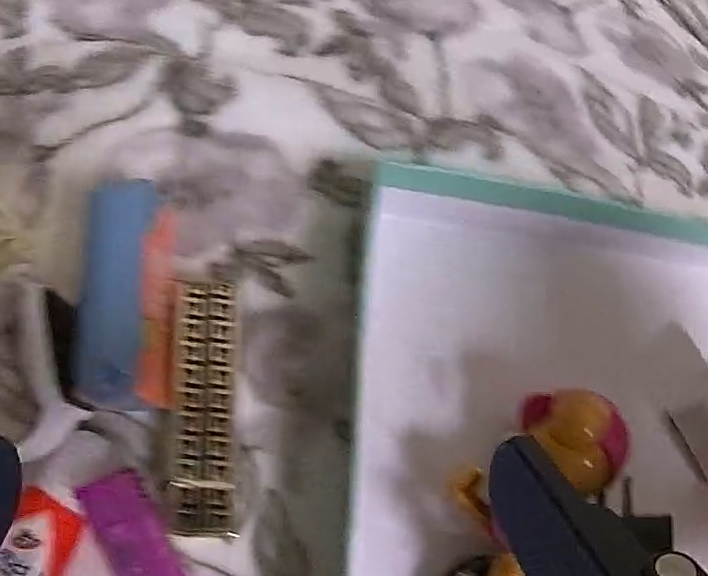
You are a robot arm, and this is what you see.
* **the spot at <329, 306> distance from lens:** 21.4 cm
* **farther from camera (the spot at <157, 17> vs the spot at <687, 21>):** the spot at <687, 21>
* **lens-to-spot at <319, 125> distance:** 23.9 cm
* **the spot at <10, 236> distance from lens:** 17.0 cm
